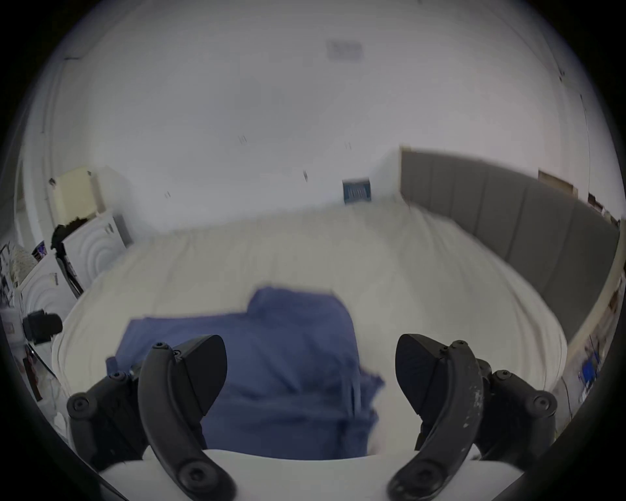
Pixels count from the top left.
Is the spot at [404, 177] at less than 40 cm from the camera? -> no
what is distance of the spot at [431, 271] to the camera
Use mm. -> 442 mm
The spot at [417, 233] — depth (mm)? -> 613 mm
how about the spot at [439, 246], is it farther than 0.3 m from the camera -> yes
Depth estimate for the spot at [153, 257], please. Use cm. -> 72.9 cm
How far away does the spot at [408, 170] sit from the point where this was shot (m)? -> 0.880 m
